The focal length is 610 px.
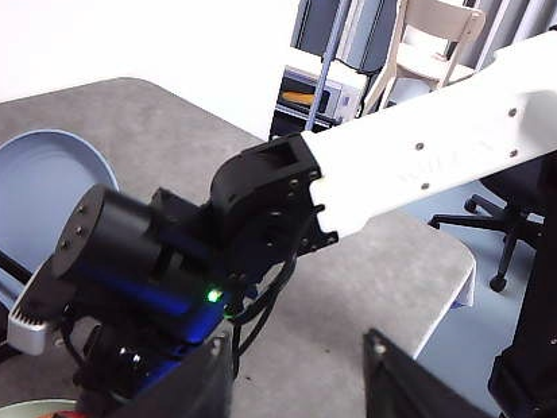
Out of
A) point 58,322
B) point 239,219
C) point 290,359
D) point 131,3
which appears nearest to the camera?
point 239,219

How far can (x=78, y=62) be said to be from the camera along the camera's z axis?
1107 millimetres

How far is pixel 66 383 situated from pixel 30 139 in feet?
0.85

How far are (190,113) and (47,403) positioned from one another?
0.69 meters

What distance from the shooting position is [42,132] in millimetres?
666

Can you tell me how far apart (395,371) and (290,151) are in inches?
10.58

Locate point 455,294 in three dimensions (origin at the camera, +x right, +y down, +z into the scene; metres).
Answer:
(0.248, 0.120, 0.849)

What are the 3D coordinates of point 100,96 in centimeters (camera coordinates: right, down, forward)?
(-31.8, -20.1, 111.6)

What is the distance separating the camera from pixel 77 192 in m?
0.66

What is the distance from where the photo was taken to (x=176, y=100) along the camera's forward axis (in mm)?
1177

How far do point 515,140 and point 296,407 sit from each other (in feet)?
1.22

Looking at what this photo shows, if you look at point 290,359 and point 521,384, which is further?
point 290,359

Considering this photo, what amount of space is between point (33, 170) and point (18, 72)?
1.380ft

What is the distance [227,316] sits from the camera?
1.324 feet

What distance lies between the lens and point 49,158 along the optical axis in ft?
2.20

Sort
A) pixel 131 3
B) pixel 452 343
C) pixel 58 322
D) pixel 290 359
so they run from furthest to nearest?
pixel 452 343, pixel 131 3, pixel 290 359, pixel 58 322

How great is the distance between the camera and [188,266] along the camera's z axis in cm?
36.6

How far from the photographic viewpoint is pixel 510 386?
0.54m

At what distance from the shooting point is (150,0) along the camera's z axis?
3.823 feet

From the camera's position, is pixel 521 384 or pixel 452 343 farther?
pixel 452 343

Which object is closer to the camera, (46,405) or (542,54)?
(542,54)

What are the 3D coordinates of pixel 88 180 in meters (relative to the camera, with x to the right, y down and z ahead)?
(-0.201, -0.031, 0.659)

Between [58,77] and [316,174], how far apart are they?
34.02 inches
